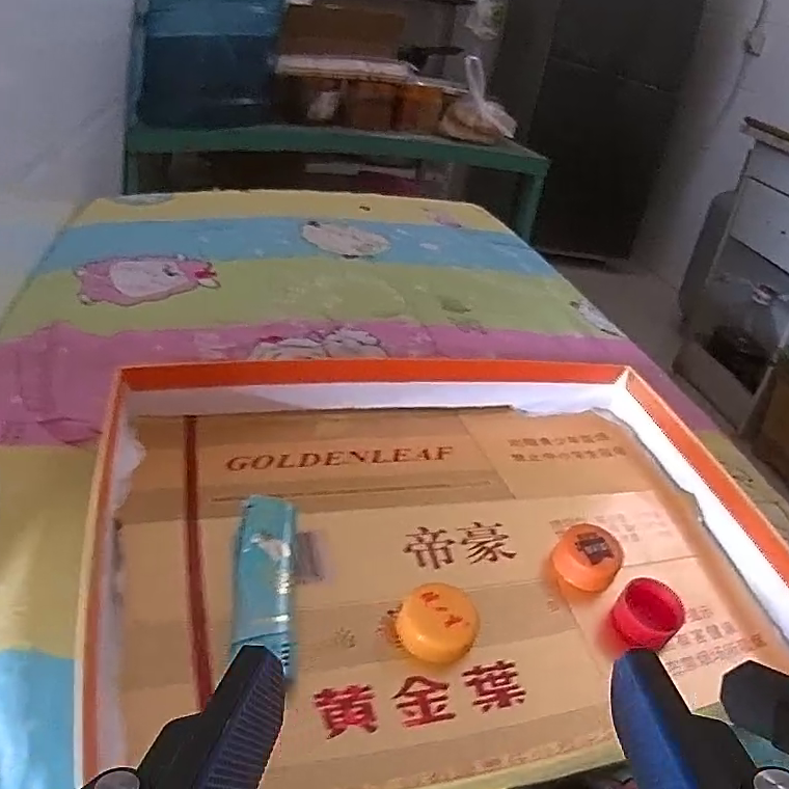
Query: Does the orange cap near (588, 559) span less than 5.9 centimeters in width? Reply YES or NO.
Result: YES
Query: Left or right: which way does the yellow cap near (438, 624) travel to reach the orange cap near (588, 559) in this shot?
Result: Right
Query: which way would the red cap near (646, 615) have to go, left or right, to be in the middle of the frame horizontally?
Result: Left
Query: Is the width of the yellow cap near (438, 624) under 7 centimeters? Reply YES or NO.
Result: YES
